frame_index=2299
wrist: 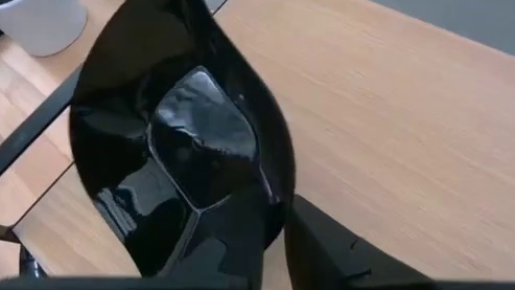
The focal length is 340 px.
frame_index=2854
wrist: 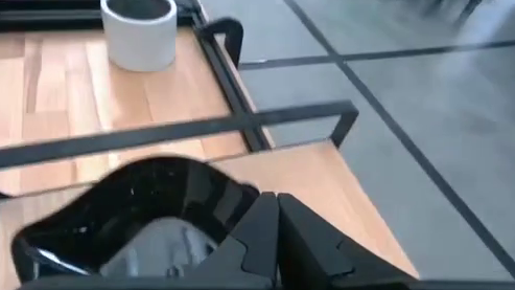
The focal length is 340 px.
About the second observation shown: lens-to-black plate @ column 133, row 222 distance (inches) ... 6
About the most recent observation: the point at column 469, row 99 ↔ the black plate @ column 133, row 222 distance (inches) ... 104
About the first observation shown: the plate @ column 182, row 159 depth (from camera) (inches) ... 5
